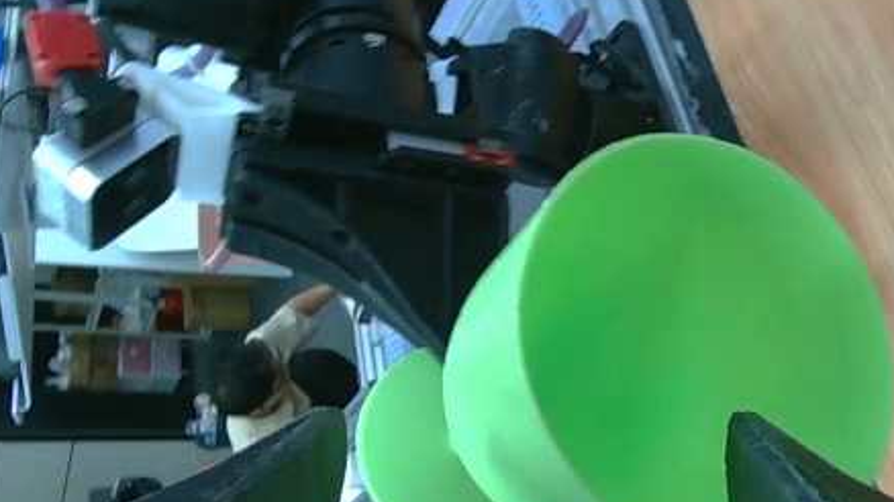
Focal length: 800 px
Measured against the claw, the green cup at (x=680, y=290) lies right.
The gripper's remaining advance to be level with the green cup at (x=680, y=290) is 3.0 cm.
